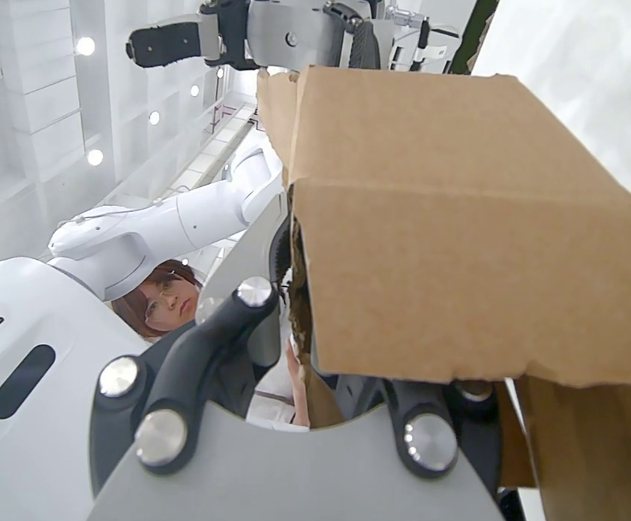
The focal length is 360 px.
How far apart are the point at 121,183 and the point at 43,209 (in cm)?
115.4

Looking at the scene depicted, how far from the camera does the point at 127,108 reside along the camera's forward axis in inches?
185.26

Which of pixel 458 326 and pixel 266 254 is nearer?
pixel 458 326

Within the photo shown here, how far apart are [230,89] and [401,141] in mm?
7413

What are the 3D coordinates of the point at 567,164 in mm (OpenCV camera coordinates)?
(60, -22, 80)

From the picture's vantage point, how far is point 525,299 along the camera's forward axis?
64 mm

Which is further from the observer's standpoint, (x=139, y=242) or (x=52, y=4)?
(x=52, y=4)

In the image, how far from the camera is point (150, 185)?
567.0 centimetres

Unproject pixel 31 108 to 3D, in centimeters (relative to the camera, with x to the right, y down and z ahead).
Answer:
(-322.1, -166.5, 363.5)

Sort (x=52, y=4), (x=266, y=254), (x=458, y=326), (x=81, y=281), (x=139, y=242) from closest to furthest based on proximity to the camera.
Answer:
(x=458, y=326)
(x=266, y=254)
(x=81, y=281)
(x=139, y=242)
(x=52, y=4)

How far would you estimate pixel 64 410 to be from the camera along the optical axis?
34.1 cm

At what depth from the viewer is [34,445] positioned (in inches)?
12.47

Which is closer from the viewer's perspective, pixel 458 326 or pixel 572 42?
pixel 458 326

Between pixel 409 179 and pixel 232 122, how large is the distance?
704.6cm

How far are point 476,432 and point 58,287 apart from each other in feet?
1.478

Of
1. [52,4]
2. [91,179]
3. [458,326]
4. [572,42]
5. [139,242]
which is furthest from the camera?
[91,179]

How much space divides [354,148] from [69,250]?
1.803 ft

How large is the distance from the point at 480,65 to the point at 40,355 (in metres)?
0.661

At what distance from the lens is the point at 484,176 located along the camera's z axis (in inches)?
3.01

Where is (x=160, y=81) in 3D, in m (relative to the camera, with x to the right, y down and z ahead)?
(-2.460, -2.792, 5.158)

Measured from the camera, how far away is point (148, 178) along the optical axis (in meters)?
5.589

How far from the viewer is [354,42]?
0.147 metres

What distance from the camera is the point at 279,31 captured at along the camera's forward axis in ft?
0.608
